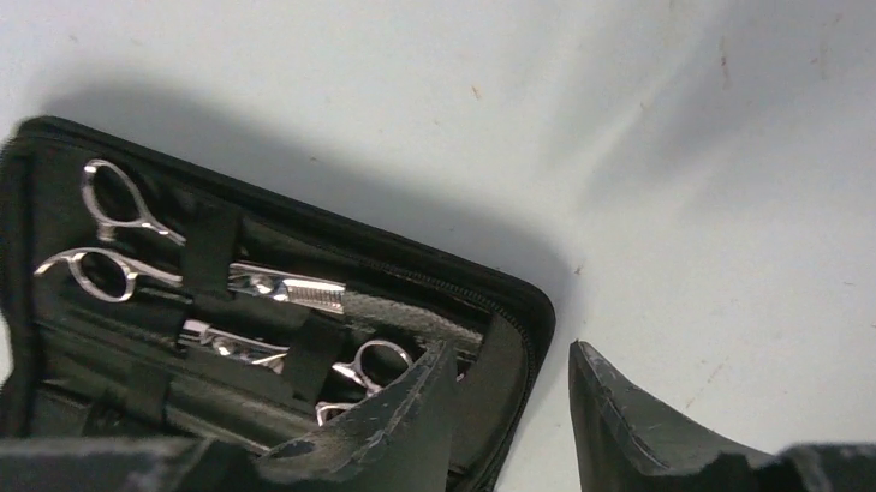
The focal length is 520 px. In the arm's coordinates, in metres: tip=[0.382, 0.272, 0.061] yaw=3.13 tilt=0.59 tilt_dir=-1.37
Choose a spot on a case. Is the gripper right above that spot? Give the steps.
Case: pixel (107, 381)
Where the gripper would land: (527, 303)
Gap right in the picture ≈ -0.186 m
Gap up in the picture ≈ -0.046 m
Picture right, in the arm's axes = (cos(yaw), sin(yaw)) = (cos(3.13), sin(3.13)) = (-1.000, 0.012)
Picture up, in the arm's axes = (-sin(yaw), cos(yaw)) = (-0.012, -1.000)
Move = gap right × picture right + gap up × picture up = -0.186 × (-1.000, 0.012) + (-0.046) × (-0.012, -1.000) = (0.187, 0.044) m
New position = tip + move = (0.382, 0.272) + (0.187, 0.044) = (0.569, 0.316) m
Distance to move = √(0.187² + 0.044²) = 0.192 m
Lined up (within 0.02 m)? 0.192 ≥ 0.02, so no
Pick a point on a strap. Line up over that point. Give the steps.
Strap: pixel (214, 228)
Where the gripper would land: (527, 303)
Gap right in the picture ≈ -0.115 m
Gap up in the picture ≈ 0.026 m
Picture right, in the arm's axes = (cos(yaw), sin(yaw)) = (cos(3.13), sin(3.13)) = (-1.000, 0.012)
Picture up, in the arm's axes = (-sin(yaw), cos(yaw)) = (-0.012, -1.000)
Move = gap right × picture right + gap up × picture up = -0.115 × (-1.000, 0.012) + 0.026 × (-0.012, -1.000) = (0.115, -0.027) m
New position = tip + move = (0.382, 0.272) + (0.115, -0.027) = (0.497, 0.245) m
Distance to move = √(0.115² + (-0.027)²) = 0.118 m
Already lined up (within 0.02 m)? 0.118 ≥ 0.02, so no
